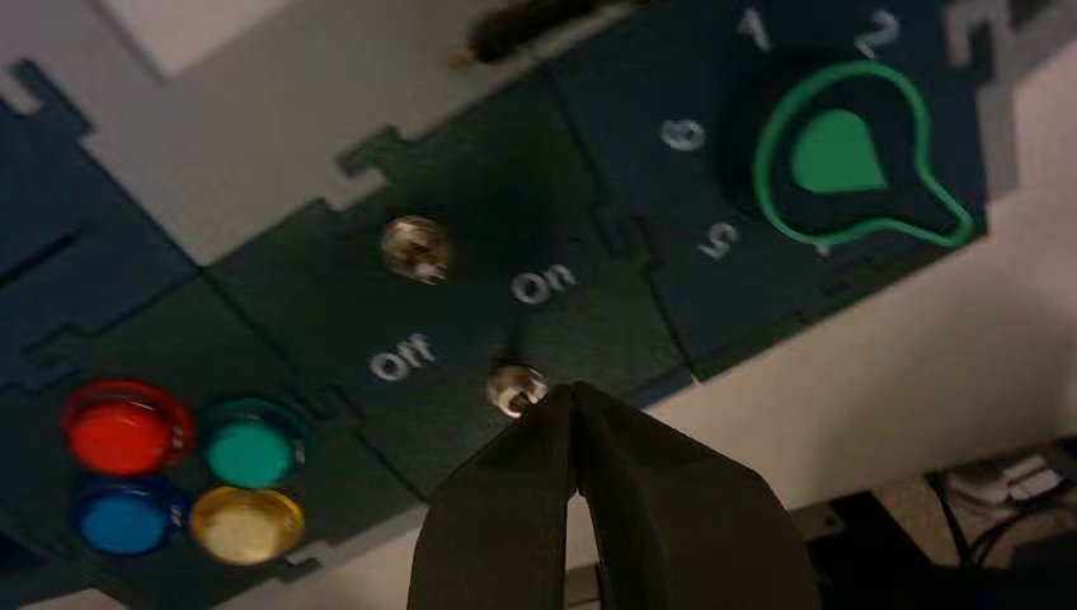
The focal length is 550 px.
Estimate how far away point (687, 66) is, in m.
0.131
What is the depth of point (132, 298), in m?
0.139
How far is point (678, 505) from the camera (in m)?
0.077
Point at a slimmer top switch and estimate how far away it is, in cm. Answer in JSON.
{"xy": [418, 248], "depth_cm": 14.2}
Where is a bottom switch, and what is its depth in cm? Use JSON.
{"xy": [517, 390], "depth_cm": 16.5}
